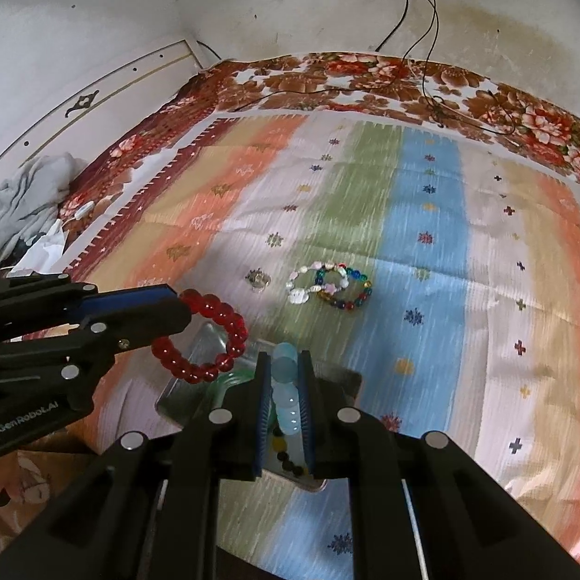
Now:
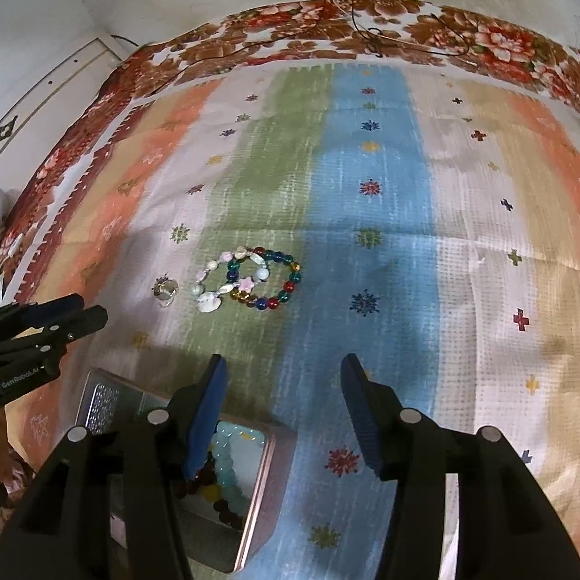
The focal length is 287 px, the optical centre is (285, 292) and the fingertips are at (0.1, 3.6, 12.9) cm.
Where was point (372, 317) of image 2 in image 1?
[418, 327]
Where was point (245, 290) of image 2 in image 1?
[330, 292]
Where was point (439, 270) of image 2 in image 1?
[467, 303]
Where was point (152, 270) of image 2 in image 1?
[245, 263]
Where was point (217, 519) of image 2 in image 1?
[280, 467]
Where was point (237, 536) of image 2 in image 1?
[296, 482]
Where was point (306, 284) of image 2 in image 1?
[374, 297]
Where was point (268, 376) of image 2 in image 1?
[340, 357]
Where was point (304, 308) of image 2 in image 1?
[372, 313]
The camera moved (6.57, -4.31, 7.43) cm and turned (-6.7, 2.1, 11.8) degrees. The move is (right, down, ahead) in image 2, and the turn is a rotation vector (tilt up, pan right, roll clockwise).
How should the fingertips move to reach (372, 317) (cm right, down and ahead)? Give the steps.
Same point in image 1: (418, 327)
Lens distortion: small
With the camera's turn undone = (418, 327) rotated by (6.7, -2.1, -11.8) degrees = (406, 267)
Parallax in y = 267 − 317 = -50 px
Pixels from centre = 267 − 292 = -25 px
Depth = (focal length × move down − pixels from centre × move ahead) ÷ parallax = (287 × (-4.31) − (-25) × 7.43) ÷ (-50) = (-1236.97 − (-185.75)) ÷ (-50) = -1051.22 ÷ (-50) = 21.0 cm
Right of the camera ≈ 6.6 cm
Down from the camera ≈ 1.9 cm
Offset = (right, down, depth) − fingertips = (6.6, 1.9, 21.0) − (0.1, 3.6, 12.9) = (6.5, -1.7, 8.1) cm
Between the fingers? no
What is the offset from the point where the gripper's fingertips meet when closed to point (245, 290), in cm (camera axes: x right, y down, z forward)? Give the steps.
Same point in image 1: (330, 292)
Lens distortion: small
With the camera's turn undone = (330, 292) rotated by (6.7, -2.1, -11.8) degrees = (315, 250)
Parallax in x = 315 − 245 = 70 px
Pixels from centre = 315 − 285 = 30 px
Depth = (focal length × move right − pixels from centre × move ahead) ÷ parallax = (287 × 6.57 − 30 × 7.43) ÷ 70 = (1885.59 − 222.9) ÷ 70 = 1662.69 ÷ 70 = 23.8 cm
Right of the camera = (x − centre x) × depth ÷ focal length = (245 − 285) × 23.8 ÷ 287 = -3.3 cm
Down from the camera = (y − centre y) × depth ÷ focal length = (290 − 292) × 23.8 ÷ 287 = -0.2 cm
Offset = (right, down, depth) − fingertips = (-3.3, -0.2, 23.8) − (0.1, 3.6, 12.9) = (-3.4, -3.8, 10.9) cm
Between the fingers? no
